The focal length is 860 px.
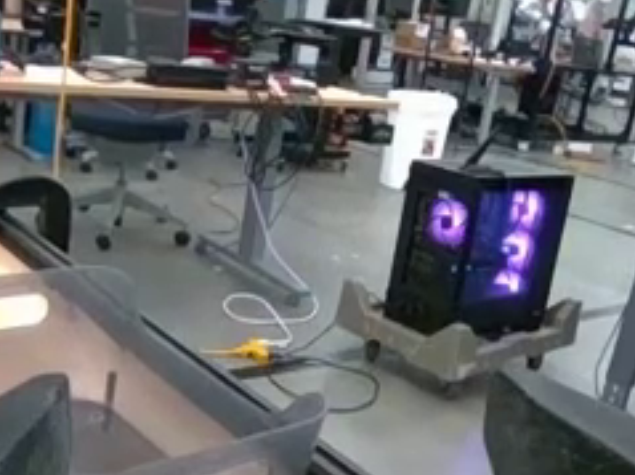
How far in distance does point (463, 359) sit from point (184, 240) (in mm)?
1313

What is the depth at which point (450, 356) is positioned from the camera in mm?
2293

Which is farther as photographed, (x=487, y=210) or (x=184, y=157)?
(x=184, y=157)

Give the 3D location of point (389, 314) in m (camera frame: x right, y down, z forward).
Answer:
(0.190, 0.216, 2.463)

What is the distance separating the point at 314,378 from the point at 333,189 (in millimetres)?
2157

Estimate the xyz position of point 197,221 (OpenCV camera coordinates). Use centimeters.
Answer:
(-49.7, -6.5, 348.6)

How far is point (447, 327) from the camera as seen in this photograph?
2.342 metres

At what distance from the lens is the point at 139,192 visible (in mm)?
3763

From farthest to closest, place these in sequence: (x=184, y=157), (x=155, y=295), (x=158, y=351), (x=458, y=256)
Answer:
1. (x=184, y=157)
2. (x=155, y=295)
3. (x=458, y=256)
4. (x=158, y=351)

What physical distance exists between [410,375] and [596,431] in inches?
95.53

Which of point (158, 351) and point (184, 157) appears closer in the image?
point (158, 351)

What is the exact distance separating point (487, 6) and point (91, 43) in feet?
8.257

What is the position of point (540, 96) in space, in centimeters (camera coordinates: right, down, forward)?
(113.9, -73.5, 472.7)

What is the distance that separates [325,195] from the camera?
4.255 metres

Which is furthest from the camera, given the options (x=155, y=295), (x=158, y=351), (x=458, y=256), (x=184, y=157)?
(x=184, y=157)

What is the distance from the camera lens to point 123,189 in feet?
11.221

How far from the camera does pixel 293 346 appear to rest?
2.514 m

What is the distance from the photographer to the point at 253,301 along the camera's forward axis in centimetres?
281.4

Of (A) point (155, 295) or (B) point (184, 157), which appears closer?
(A) point (155, 295)

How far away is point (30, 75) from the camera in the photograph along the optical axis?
2.258m

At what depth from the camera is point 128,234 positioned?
3.247 meters

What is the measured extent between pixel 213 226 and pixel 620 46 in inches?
100.90

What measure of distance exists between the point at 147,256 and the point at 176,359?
2635 millimetres
